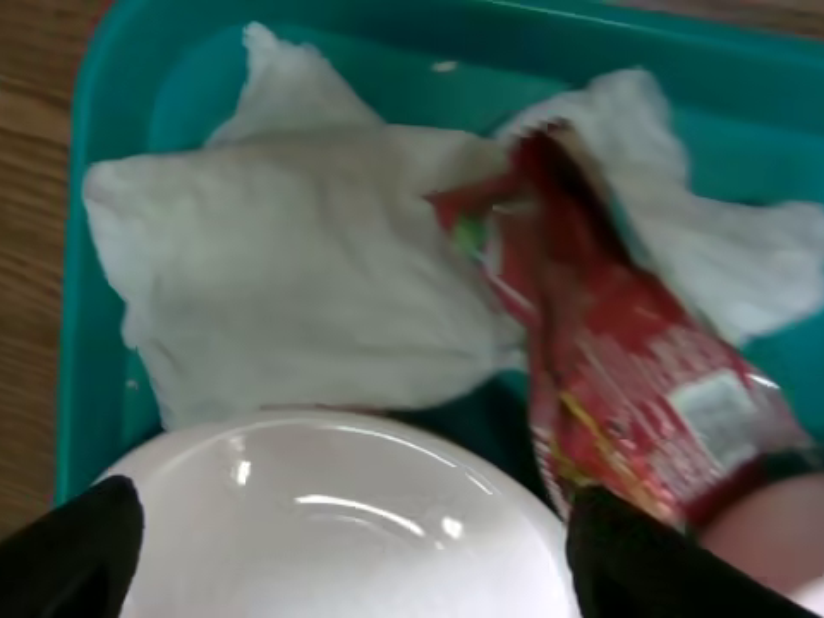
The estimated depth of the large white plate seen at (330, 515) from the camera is 0.17 m.
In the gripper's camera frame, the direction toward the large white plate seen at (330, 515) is down.
